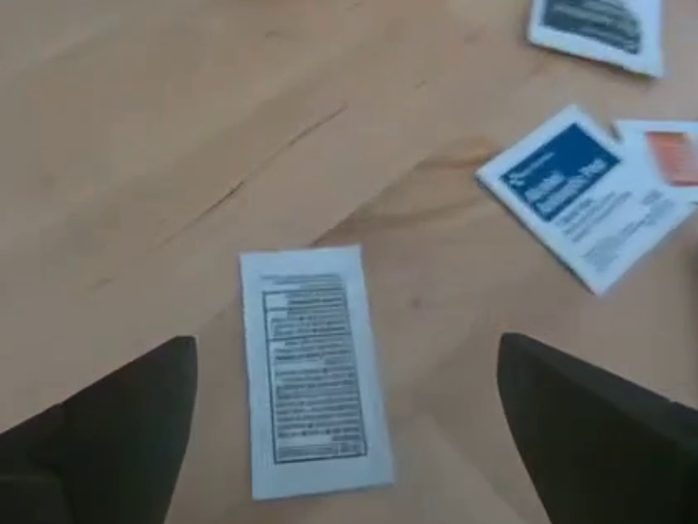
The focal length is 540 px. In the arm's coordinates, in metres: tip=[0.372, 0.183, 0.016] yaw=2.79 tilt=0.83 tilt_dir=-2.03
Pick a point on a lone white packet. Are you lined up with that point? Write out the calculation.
Lone white packet: pixel (309, 370)
Spot straight below the gripper: (332, 385)
Error right in the image ≈ -0.005 m
Error up in the image ≈ 0.003 m
Image right, in the arm's axes = (cos(yaw), sin(yaw)) = (cos(2.79), sin(2.79)) = (-0.939, 0.344)
Image up, in the arm's axes = (-sin(yaw), cos(yaw)) = (-0.344, -0.939)
Move = error right · image right + error up · image up = -0.005 · (-0.939, 0.344) + 0.003 · (-0.344, -0.939) = (0.004, -0.005) m
New position = tip + move = (0.372, 0.183) + (0.004, -0.005) = (0.376, 0.178) m
Length of the move = √(0.004² + (-0.005)²) = 0.006 m
Lined up (within 0.02 m)? 0.006 < 0.02, so yes
